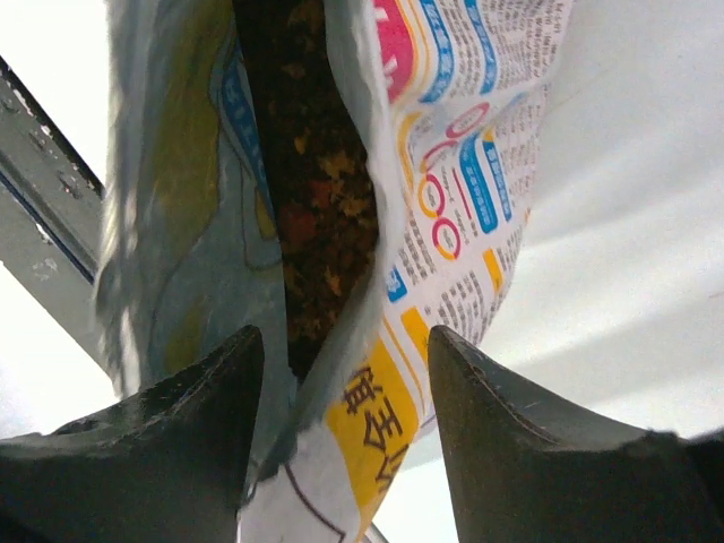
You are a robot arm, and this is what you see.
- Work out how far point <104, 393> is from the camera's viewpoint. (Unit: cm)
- 46.8cm
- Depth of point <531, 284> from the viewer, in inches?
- 15.6in
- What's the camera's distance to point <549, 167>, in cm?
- 35.2cm
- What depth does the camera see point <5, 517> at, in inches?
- 1.7in
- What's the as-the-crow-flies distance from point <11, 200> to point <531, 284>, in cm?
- 42.1cm
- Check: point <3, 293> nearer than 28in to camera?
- yes
